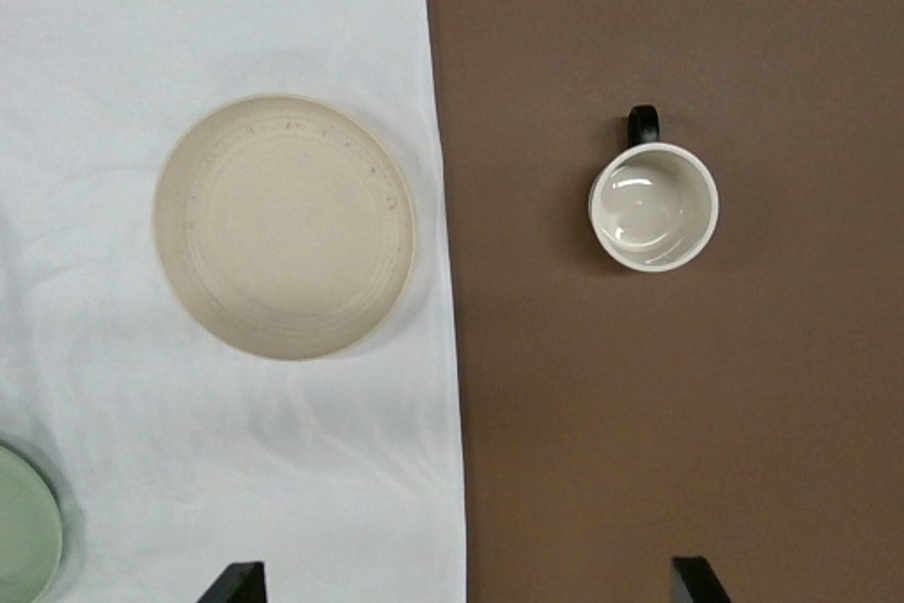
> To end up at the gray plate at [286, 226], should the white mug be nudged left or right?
left
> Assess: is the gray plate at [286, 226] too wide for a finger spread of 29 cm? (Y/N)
N
